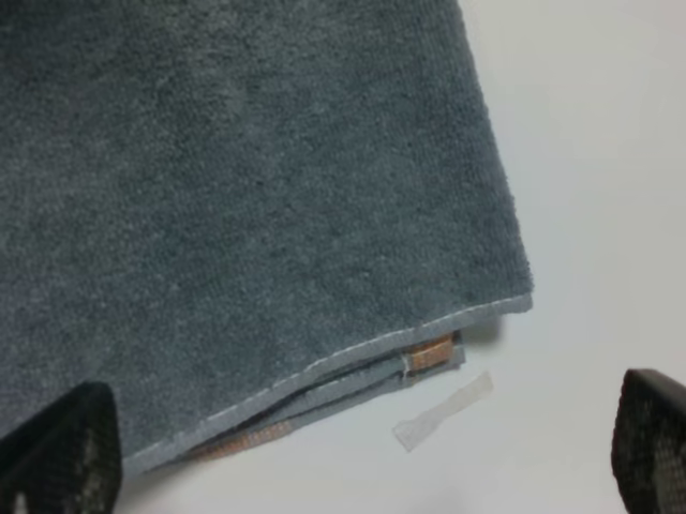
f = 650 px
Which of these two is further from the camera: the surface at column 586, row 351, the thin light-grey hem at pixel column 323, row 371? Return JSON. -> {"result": "surface at column 586, row 351"}
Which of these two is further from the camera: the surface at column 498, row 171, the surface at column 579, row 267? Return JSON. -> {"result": "surface at column 579, row 267"}
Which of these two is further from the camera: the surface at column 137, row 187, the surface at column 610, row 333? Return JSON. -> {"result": "surface at column 610, row 333"}
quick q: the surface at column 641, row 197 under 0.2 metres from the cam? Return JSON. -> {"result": false}
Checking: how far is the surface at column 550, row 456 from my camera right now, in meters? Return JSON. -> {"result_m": 0.249}
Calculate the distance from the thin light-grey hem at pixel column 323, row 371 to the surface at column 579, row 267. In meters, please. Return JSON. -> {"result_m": 0.113}
